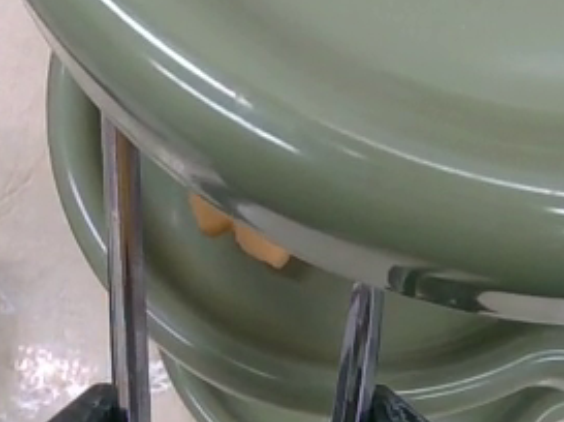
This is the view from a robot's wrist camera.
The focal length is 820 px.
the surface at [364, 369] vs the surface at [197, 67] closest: The surface at [197, 67].
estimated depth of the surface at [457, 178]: 2.5 inches.
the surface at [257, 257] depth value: 6.9 inches.
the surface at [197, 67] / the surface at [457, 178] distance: 0.9 inches.
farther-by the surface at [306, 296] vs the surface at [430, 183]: 4.3 inches.
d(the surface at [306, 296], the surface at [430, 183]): 4.4 inches.
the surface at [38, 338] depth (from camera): 12.1 inches.
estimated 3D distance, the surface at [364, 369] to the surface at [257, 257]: 1.9 inches.
